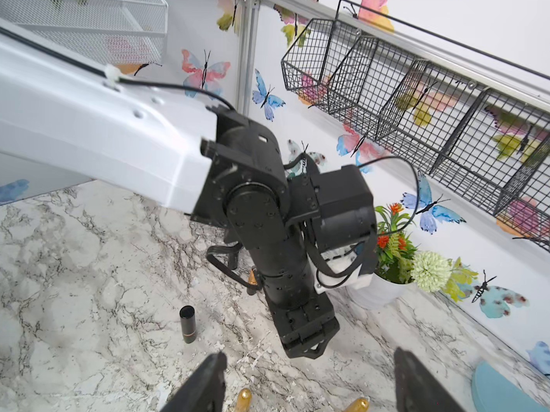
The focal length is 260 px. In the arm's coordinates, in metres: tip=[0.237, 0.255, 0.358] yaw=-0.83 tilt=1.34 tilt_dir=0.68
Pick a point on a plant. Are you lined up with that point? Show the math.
Plant: pixel (395, 249)
Going straight down, the gripper lands: below the picture
Offset right in the picture ≈ 0.200 m
Offset up in the picture ≈ 0.264 m
Picture right, in the arm's axes = (cos(yaw), sin(yaw)) = (cos(-0.83), sin(-0.83)) = (0.675, -0.738)
Picture up, in the arm's axes = (-sin(yaw), cos(yaw)) = (0.738, 0.675)
Move = offset right * picture right + offset up * picture up = 0.200 * (0.675, -0.738) + 0.264 * (0.738, 0.675) = (0.330, 0.031) m
Goal = tip + move = (0.237, 0.255) + (0.330, 0.031) = (0.567, 0.286) m
Length of the move = sqrt(0.330^2 + 0.031^2) = 0.331 m
Lined up (within 0.02 m)? 0.331 >= 0.02, so no
